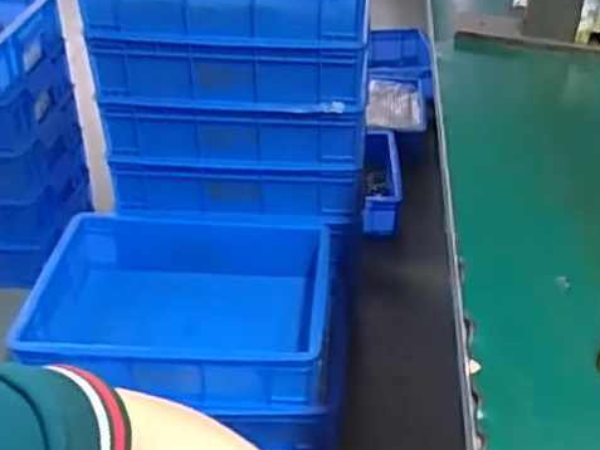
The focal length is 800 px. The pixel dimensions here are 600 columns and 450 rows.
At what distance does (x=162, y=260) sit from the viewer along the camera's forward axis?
1332mm

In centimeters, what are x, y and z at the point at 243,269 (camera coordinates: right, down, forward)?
(-8.6, 7.1, 133.4)

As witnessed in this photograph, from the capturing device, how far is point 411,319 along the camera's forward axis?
1.534m

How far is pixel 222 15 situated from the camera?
1125 mm

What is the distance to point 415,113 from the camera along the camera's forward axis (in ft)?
6.807

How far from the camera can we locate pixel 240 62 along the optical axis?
3.781ft

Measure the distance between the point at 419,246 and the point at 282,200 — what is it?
0.715 meters

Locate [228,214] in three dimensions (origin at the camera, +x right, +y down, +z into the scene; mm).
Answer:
(-109, -19, 1309)

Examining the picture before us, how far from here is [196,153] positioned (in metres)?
1.267

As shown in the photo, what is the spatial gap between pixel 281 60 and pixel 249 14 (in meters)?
0.078

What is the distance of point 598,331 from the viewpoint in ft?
1.568

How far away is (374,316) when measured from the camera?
5.124 feet

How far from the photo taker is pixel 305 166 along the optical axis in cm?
125.7

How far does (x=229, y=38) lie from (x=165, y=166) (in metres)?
0.250

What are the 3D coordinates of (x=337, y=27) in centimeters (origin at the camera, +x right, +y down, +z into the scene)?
(5.7, -27.9, 111.1)

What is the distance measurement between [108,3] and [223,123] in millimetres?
234

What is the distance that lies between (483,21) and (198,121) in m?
0.528
